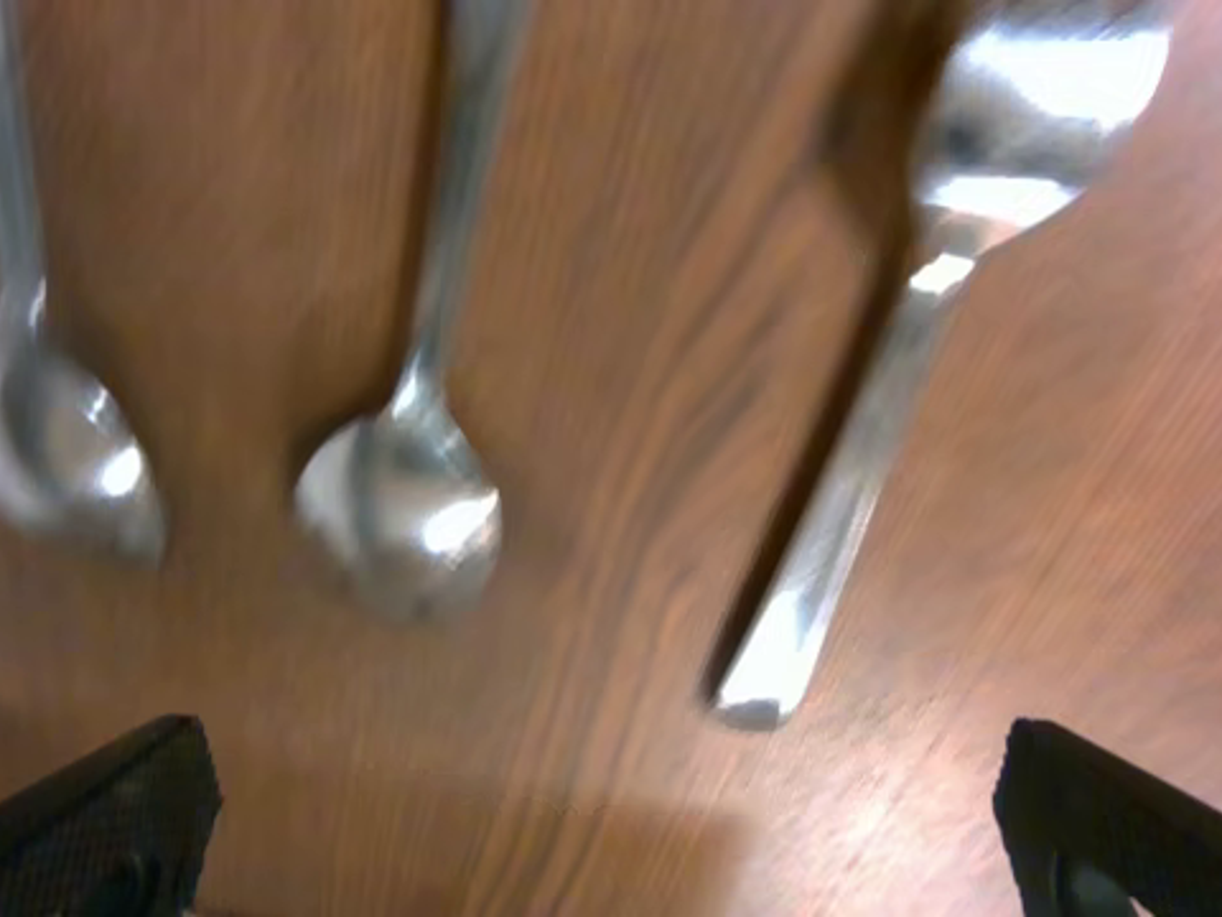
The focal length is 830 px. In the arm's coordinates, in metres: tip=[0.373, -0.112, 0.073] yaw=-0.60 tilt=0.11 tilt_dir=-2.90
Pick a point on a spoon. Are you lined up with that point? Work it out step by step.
Spoon: at (395, 492)
Where the gripper would land: (627, 431)
Gap right in the image ≈ -0.048 m
Gap up in the image ≈ -0.016 m
Image right, in the arm's axes = (cos(yaw), sin(yaw)) = (cos(-0.60), sin(-0.60)) = (0.825, -0.565)
Image up, in the arm's axes = (-sin(yaw), cos(yaw)) = (0.565, 0.825)
Move = gap right × image right + gap up × image up = -0.048 × (0.825, -0.565) + (-0.016) × (0.565, 0.825) = (-0.049, 0.014) m
Target = tip + move = (0.373, -0.112) + (-0.049, 0.014) = (0.324, -0.098) m
Length of the move = √((-0.049)² + 0.014²) = 0.051 m
Lined up (within 0.02 m)? 0.051 ≥ 0.02, so no
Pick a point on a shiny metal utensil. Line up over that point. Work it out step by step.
Shiny metal utensil: at (1052, 72)
Where the gripper would land: (627, 431)
Gap right in the image ≈ 0.066 m
Gap up in the image ≈ 0.067 m
Image right, in the arm's axes = (cos(yaw), sin(yaw)) = (cos(-0.60), sin(-0.60)) = (0.825, -0.565)
Image up, in the arm's axes = (-sin(yaw), cos(yaw)) = (0.565, 0.825)
Move = gap right × image right + gap up × image up = 0.066 × (0.825, -0.565) + 0.067 × (0.565, 0.825) = (0.092, 0.018) m
Target = tip + move = (0.373, -0.112) + (0.092, 0.018) = (0.465, -0.094) m
Length of the move = √(0.092² + 0.018²) = 0.094 m
Lined up before the move (within 0.02 m)? 0.094 ≥ 0.02, so no
